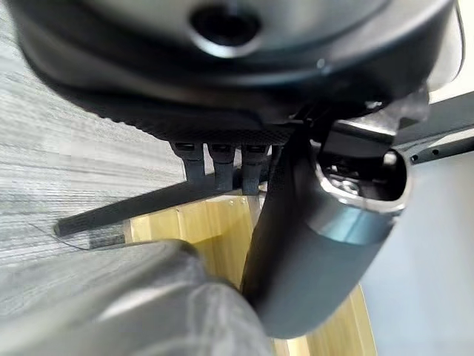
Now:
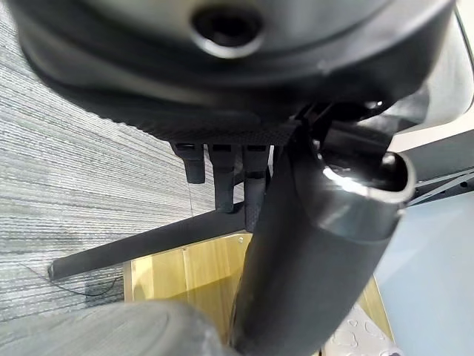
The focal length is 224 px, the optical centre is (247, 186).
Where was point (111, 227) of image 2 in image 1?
[107, 190]
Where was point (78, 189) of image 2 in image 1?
[72, 155]
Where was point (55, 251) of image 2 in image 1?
[58, 212]
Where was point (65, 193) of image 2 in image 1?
[61, 158]
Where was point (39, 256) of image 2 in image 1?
[44, 216]
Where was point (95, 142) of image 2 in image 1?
hidden
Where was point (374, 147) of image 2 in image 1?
on the gripper
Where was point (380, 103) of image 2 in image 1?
on the gripper
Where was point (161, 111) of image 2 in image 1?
on the gripper
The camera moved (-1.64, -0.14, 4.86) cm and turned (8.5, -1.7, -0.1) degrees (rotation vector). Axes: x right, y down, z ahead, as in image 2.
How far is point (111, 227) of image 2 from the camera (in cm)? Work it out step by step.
In image 1: (107, 190)
Lens distortion: small
With the camera's turn undone = (107, 190) rotated by (-8.5, 1.7, 0.1) degrees = (114, 223)
Disparity in y = 223 - 227 = -4 px, too small to triangulate
Depth by eye ≈ 63.9 cm
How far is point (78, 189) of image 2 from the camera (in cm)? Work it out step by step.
In image 1: (72, 155)
Lens distortion: small
With the camera's turn undone = (72, 155) rotated by (-8.5, 1.7, 0.1) degrees = (84, 188)
Disparity in x = 84 - 78 = 6 px, too small to triangulate
Depth by eye ≈ 59.4 cm
